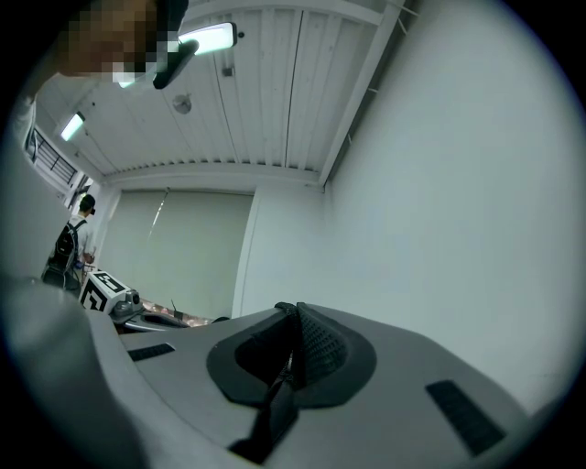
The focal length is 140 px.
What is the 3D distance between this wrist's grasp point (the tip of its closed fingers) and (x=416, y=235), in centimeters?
77.0

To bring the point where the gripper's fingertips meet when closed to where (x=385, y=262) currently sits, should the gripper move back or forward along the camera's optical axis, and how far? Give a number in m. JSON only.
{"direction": "forward", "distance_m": 0.671}

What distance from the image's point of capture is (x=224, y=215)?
212.6 cm

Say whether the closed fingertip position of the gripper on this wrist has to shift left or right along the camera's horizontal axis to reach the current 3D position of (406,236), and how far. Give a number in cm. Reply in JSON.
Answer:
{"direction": "right", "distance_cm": 60.8}

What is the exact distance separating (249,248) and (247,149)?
1505mm

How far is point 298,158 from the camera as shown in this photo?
2.028 m

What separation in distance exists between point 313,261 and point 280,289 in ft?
1.815

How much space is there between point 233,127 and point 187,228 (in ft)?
5.623

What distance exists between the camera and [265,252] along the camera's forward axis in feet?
5.957

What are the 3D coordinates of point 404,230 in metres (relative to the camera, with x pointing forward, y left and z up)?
(0.654, -0.603, 0.038)

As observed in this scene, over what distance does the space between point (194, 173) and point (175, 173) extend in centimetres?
45.1

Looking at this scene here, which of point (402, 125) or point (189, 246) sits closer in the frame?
point (402, 125)

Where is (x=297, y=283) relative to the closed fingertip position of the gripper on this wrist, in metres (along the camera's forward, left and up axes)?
(1.597, -0.035, -0.530)

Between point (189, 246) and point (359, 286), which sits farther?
point (189, 246)

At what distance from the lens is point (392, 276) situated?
69.3 centimetres

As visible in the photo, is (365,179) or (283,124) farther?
(283,124)

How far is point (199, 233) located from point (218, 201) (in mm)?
621

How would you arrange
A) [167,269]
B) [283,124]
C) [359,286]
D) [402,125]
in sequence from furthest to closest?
[167,269]
[283,124]
[359,286]
[402,125]

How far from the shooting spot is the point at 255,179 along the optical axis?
6.966 ft

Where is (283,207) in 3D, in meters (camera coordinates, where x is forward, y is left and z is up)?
(2.071, 0.174, 0.448)

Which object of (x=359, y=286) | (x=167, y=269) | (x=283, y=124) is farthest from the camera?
(x=167, y=269)

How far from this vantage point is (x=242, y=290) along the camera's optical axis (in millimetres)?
1621

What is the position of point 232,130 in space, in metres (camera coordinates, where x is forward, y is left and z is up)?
(1.554, 0.867, 1.475)

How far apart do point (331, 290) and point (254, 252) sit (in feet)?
3.568

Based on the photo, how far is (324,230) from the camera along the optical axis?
6.540ft

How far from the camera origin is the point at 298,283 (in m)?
1.705

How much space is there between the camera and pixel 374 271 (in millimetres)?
862
